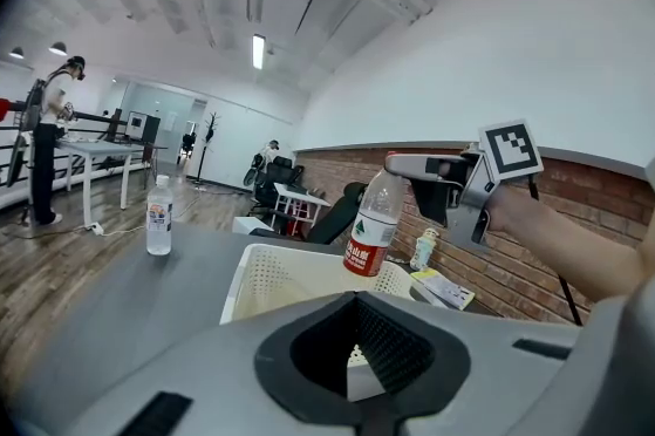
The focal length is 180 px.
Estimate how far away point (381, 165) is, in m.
1.45
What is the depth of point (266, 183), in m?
2.81
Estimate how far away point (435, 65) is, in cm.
94.8
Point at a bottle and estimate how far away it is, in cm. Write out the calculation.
Location: (374, 220)
Endpoints: (357, 217), (395, 229)
Size in pixels = √((395 − 357)² + (229 − 217)²) = 40 px
Actual size ≈ 5.8 cm
Distance = focal length × actual size ÷ size in pixels = 180 × 5.8 ÷ 40 = 26.1 cm
